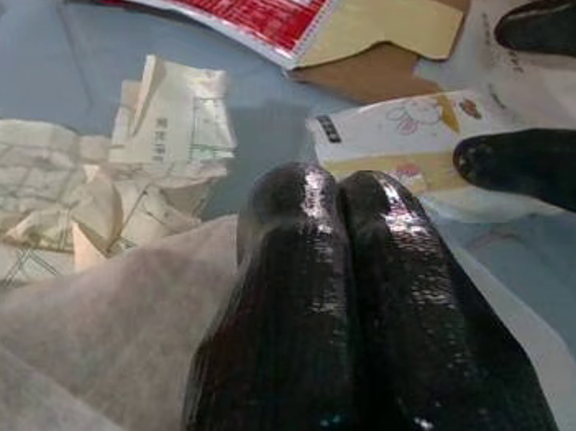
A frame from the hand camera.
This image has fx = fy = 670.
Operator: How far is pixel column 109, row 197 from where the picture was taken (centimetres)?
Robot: 18.1 cm
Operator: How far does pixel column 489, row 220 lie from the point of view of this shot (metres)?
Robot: 0.211 m
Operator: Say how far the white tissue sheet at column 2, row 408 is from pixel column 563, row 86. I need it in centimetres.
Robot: 23.5 cm
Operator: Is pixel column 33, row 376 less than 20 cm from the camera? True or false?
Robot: true
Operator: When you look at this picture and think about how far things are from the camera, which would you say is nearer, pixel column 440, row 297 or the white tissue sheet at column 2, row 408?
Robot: pixel column 440, row 297
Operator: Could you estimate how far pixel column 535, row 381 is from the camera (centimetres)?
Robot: 6.7 cm
